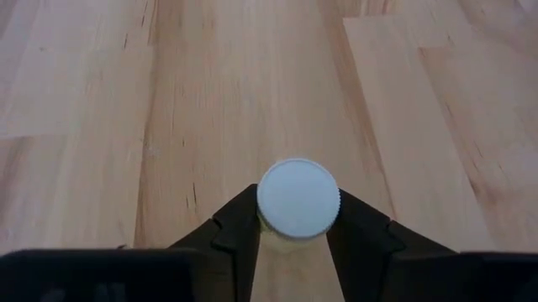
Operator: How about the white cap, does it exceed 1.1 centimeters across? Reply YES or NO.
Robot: YES.
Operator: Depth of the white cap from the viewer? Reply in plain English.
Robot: From the viewpoint of this photo, the white cap is 8.4 centimeters away.
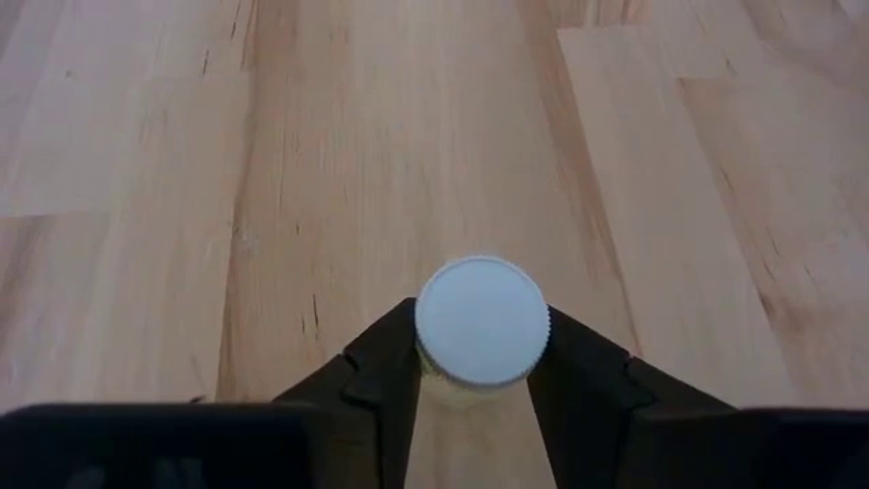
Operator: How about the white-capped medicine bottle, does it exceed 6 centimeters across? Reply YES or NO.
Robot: NO.
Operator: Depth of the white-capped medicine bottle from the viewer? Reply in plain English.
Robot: From the viewpoint of this photo, the white-capped medicine bottle is 8.4 centimeters away.
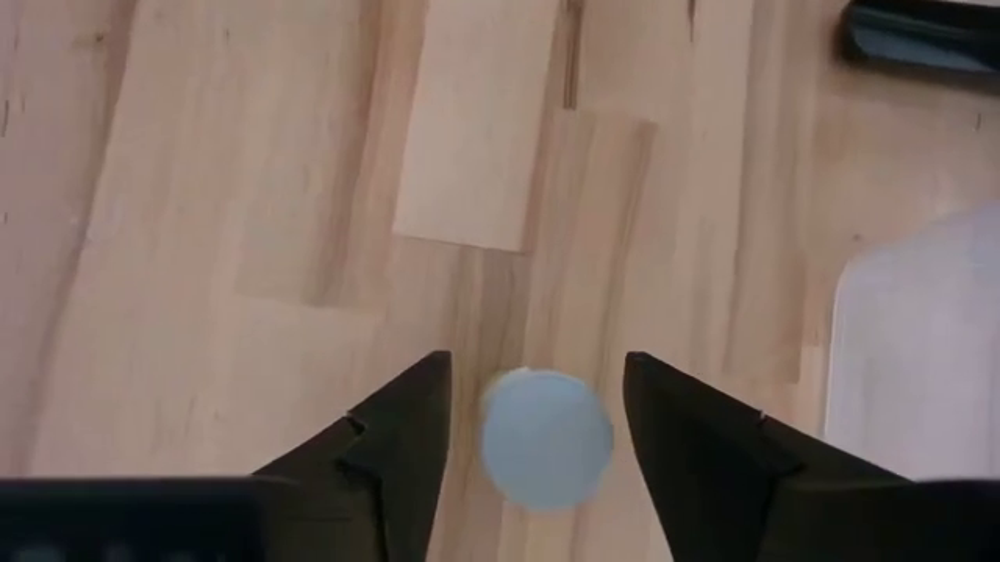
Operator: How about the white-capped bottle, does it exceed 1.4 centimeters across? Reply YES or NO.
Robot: YES.
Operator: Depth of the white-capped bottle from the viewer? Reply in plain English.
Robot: From the viewpoint of this photo, the white-capped bottle is 9.8 centimeters away.
